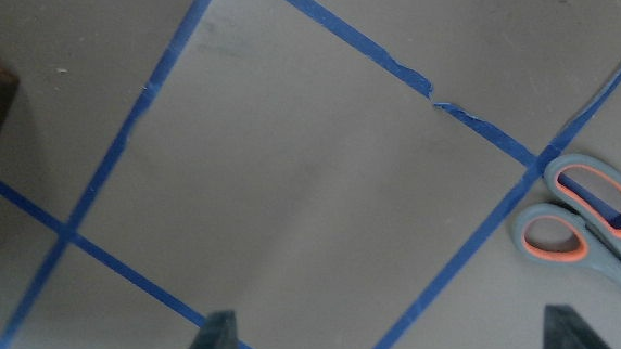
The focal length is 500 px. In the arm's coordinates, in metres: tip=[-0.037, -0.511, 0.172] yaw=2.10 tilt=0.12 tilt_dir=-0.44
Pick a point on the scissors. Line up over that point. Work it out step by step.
Scissors: pixel (606, 243)
Going straight down, the gripper lands at: (397, 179)
Error right in the image ≈ 0.135 m
Error up in the image ≈ -0.043 m
Image right, in the arm's axes = (cos(yaw), sin(yaw)) = (cos(2.10), sin(2.10)) = (-0.505, 0.863)
Image up, in the arm's axes = (-sin(yaw), cos(yaw)) = (-0.863, -0.505)
Move = error right × image right + error up × image up = 0.135 × (-0.505, 0.863) + (-0.043) × (-0.863, -0.505) = (-0.031, 0.138) m
Goal = tip + move = (-0.037, -0.511) + (-0.031, 0.138) = (-0.068, -0.373) m
Length of the move = √((-0.031)² + 0.138²) = 0.141 m
Lined up before the move (within 0.02 m)? 0.141 ≥ 0.02, so no
